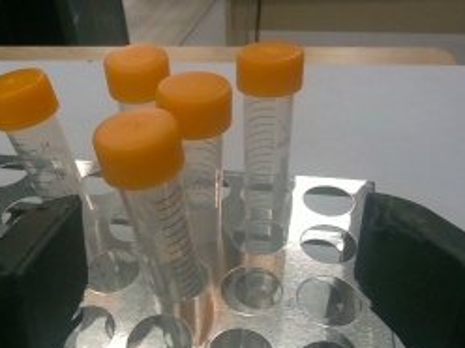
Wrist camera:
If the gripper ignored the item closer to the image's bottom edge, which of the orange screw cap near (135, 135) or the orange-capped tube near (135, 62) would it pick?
the orange-capped tube
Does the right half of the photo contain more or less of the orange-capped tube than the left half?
less
